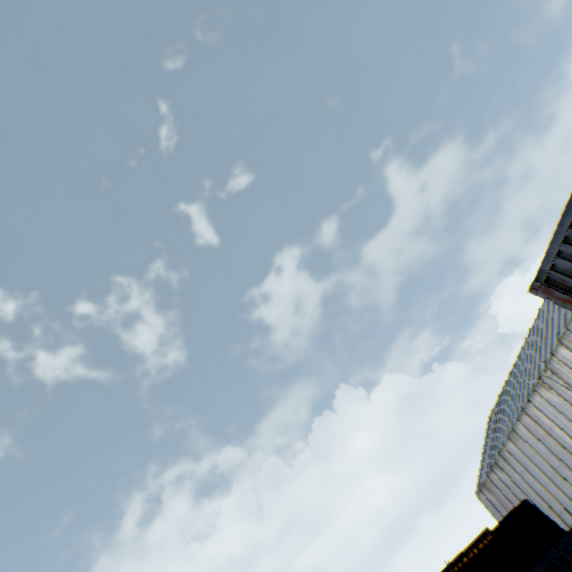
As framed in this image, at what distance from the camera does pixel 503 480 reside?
148 feet

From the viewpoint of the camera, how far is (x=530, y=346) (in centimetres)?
4707

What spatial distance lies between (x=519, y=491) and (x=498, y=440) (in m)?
5.56

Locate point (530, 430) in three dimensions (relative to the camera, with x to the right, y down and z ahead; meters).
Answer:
(23.01, 13.89, 40.52)

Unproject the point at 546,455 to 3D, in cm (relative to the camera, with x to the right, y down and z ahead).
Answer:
(2393, 1588, 3939)

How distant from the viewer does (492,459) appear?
46.9m

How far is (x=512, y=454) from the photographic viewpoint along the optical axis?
43.2m

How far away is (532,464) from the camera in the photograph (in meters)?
41.0

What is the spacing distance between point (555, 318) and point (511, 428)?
11775 millimetres

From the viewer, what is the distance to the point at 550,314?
4250 centimetres

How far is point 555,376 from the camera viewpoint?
3677 cm

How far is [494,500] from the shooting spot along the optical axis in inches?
1857

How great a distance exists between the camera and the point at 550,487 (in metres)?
39.7

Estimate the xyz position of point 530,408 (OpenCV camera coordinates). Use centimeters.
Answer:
(2261, 1168, 4003)

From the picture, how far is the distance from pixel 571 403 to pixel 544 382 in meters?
2.60
